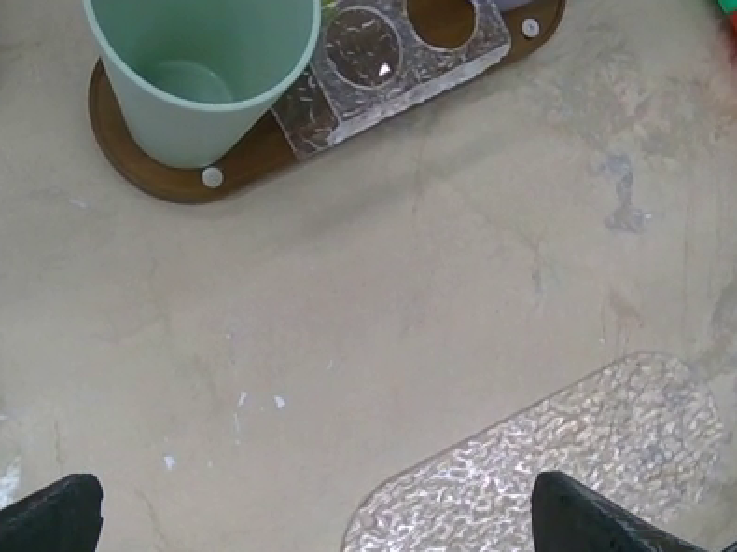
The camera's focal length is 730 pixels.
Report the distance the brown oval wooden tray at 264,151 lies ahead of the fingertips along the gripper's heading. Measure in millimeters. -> 277 millimeters
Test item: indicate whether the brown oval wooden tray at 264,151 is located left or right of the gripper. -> left
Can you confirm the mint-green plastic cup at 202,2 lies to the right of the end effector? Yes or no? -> no
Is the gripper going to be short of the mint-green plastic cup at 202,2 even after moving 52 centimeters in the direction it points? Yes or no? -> no
